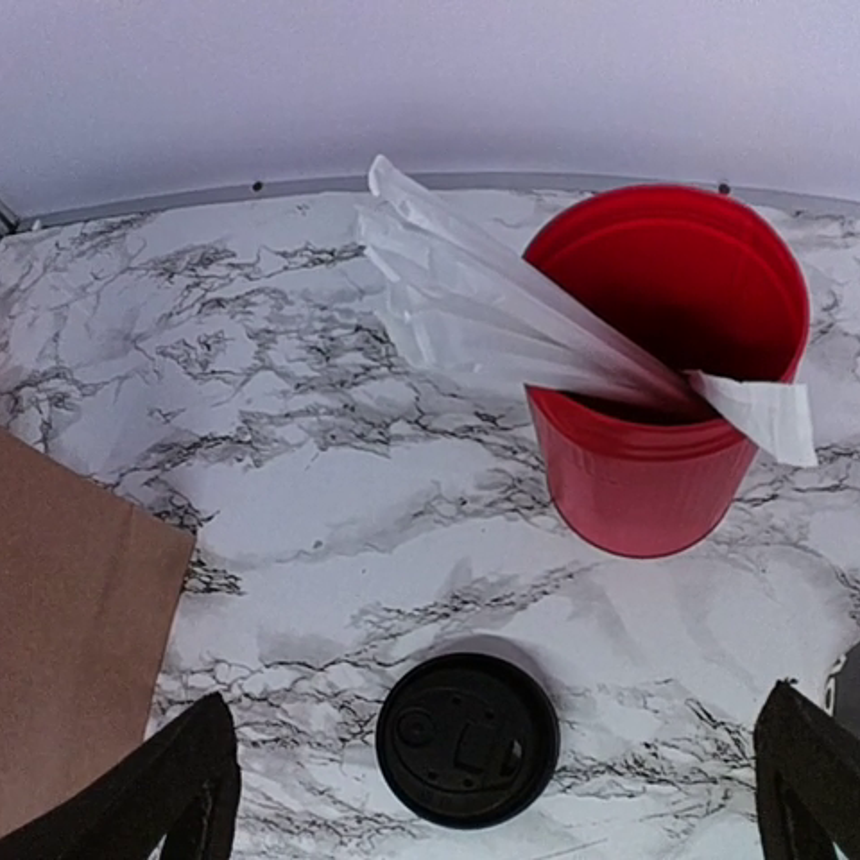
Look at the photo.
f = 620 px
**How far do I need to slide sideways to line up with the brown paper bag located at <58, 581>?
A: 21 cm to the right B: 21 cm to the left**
B

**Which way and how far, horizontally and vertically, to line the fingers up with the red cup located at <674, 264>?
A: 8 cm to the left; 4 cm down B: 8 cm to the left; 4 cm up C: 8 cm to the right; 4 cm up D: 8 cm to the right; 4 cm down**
C

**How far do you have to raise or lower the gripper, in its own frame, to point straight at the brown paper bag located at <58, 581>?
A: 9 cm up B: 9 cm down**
B

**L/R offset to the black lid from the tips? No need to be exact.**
1 cm to the left

